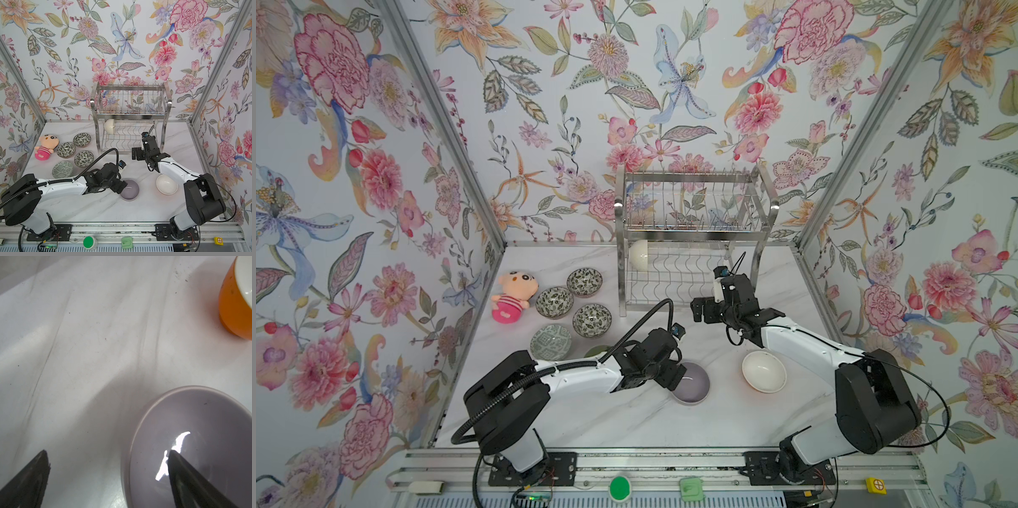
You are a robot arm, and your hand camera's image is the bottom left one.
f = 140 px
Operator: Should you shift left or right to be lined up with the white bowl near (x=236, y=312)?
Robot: right
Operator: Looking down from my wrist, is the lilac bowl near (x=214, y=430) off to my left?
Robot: no
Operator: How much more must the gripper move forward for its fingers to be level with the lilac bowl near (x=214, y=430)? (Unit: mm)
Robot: 39
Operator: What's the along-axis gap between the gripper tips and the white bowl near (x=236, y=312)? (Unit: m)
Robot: 0.115
